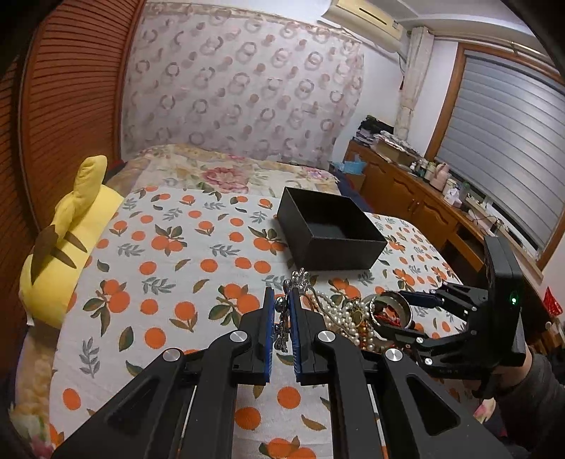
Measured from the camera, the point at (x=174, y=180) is 92 centimetres away.
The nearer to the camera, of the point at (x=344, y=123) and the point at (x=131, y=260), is the point at (x=131, y=260).
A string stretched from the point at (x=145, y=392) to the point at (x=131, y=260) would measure 22 centimetres.
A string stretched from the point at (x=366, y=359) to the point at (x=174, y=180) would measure 106 centimetres.
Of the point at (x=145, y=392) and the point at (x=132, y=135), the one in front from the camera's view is the point at (x=145, y=392).
